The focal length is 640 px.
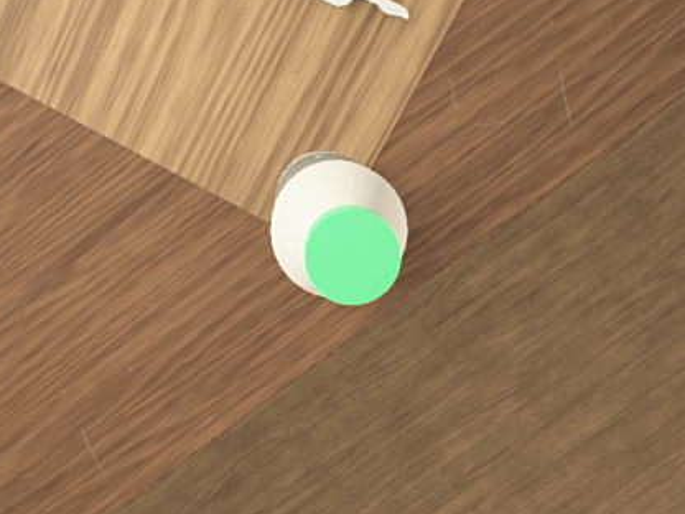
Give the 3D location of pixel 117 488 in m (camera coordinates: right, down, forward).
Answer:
(-0.138, 0.142, 0.388)

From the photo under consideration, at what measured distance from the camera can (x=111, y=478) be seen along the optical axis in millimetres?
387

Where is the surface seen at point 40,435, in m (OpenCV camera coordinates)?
(-0.179, 0.106, 0.378)

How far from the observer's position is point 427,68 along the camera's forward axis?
0.356m

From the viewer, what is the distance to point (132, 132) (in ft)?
1.143

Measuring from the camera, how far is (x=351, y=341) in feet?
3.713

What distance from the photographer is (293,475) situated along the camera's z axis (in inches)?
46.18

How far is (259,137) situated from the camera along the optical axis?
0.354 m

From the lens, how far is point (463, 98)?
1.184 ft

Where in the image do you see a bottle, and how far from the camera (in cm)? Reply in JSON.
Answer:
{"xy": [343, 234], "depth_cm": 19.8}

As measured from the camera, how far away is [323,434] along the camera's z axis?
3.812 feet
